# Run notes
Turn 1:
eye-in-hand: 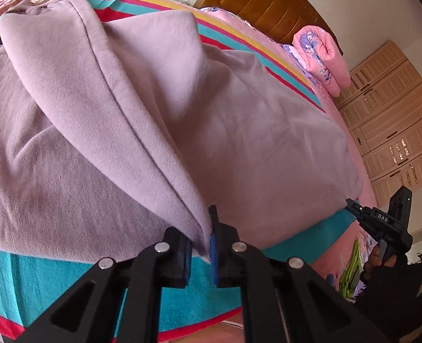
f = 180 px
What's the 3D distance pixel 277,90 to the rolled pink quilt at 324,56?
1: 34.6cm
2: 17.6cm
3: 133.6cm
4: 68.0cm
3
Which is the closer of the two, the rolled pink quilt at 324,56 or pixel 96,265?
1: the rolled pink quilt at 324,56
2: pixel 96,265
2
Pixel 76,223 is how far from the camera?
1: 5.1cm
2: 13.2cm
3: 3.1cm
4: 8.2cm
4
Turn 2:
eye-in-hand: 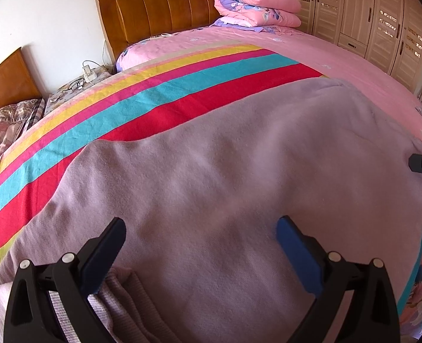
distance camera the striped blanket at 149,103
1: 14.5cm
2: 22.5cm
2
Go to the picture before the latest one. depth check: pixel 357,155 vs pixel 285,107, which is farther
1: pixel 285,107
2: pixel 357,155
2
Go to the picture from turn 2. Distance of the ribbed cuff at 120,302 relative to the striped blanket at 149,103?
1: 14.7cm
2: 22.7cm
2
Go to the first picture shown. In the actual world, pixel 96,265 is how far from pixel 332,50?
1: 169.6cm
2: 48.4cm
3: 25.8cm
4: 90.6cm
1
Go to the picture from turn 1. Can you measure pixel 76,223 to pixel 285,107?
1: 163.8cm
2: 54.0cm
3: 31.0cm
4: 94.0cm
3
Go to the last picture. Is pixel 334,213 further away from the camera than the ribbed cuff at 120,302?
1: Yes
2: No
1
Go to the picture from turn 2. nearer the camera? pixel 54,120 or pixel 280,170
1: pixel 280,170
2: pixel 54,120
1
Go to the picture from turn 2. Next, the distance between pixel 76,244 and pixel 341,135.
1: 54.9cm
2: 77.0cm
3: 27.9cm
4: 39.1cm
3
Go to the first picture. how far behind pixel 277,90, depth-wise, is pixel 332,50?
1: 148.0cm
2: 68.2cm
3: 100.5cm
2
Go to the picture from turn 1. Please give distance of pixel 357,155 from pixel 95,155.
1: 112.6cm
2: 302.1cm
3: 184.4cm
3
